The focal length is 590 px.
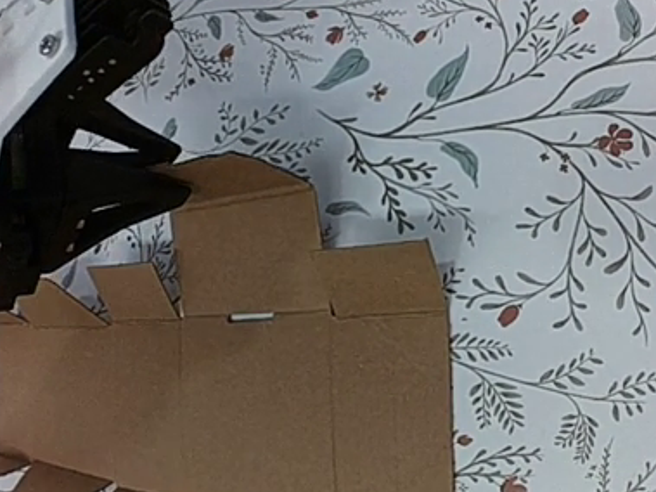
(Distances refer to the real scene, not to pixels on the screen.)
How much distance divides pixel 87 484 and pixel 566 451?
0.29 m

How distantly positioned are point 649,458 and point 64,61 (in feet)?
0.88

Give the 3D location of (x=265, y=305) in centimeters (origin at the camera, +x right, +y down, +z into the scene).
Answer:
(-3.3, 3.1, 31.0)

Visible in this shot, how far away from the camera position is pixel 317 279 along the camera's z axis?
0.29 m

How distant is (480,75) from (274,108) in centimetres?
12.0

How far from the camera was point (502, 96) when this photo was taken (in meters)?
0.27

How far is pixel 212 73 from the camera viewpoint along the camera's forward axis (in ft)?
1.19

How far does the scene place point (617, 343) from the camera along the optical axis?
0.23 meters

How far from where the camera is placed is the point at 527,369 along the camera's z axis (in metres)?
0.24

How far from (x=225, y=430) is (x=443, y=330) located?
0.442 feet

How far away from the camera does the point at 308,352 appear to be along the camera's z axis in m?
0.29

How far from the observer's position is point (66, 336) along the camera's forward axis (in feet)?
1.26

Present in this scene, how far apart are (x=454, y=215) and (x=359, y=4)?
139 millimetres

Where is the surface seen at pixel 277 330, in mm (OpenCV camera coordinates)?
(-26, 43, 305)

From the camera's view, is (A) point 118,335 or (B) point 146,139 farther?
(A) point 118,335

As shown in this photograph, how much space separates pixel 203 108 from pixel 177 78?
0.123 ft

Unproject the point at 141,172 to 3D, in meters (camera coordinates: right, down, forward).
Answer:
(-0.085, -0.033, 0.257)

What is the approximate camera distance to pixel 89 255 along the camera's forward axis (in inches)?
15.34

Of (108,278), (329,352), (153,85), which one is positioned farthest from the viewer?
(153,85)

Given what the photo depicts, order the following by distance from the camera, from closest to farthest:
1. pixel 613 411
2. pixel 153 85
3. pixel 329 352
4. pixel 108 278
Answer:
1. pixel 613 411
2. pixel 329 352
3. pixel 108 278
4. pixel 153 85

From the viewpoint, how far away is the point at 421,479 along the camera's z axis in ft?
0.84

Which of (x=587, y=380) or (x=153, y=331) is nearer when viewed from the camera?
(x=587, y=380)

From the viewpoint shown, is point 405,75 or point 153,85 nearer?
point 405,75
